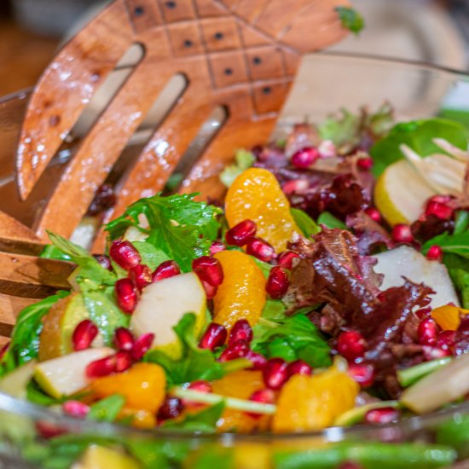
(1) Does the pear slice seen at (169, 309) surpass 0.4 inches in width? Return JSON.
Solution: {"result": true}
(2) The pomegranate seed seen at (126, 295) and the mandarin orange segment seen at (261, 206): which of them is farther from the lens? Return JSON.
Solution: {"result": "mandarin orange segment"}
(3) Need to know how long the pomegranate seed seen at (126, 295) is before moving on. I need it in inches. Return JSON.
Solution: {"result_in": 0.4}
